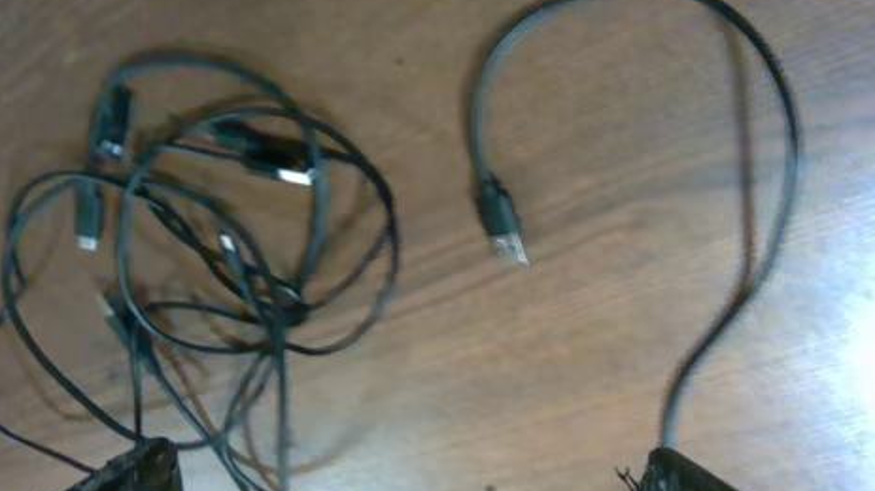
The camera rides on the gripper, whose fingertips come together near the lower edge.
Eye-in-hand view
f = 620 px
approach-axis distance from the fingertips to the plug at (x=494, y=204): 0.156 m.
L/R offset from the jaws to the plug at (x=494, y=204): Right by 0.030 m.
